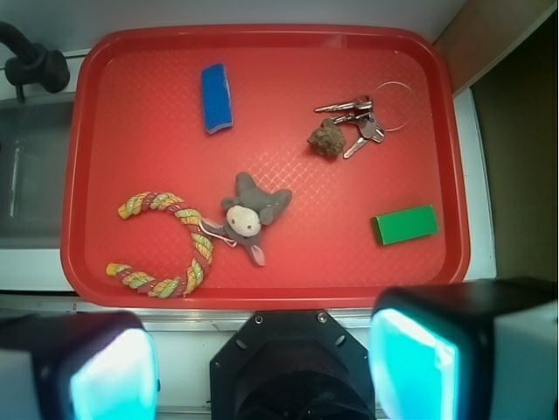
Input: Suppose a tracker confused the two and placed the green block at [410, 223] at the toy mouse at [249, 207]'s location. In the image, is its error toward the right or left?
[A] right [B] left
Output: B
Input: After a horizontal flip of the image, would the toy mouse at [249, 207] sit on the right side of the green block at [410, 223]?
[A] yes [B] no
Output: A
